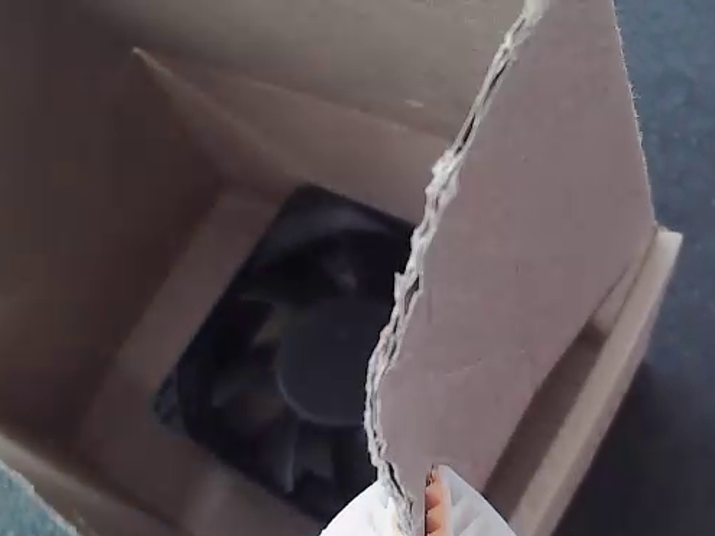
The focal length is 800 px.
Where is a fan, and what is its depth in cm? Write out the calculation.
Pixel: (263, 389)
Opposite edges: (243, 470), (406, 222)
Apparent size = sqrt((406 - 243)^2 + (470 - 222)^2) = 297 px
Physical size ≈ 8.6 cm
Depth = focal length * physical size / apparent size = 800 * 8.6 / 297 = 23.2 cm
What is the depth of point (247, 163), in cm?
25.7
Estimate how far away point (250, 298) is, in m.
0.233
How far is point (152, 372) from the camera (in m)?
0.270
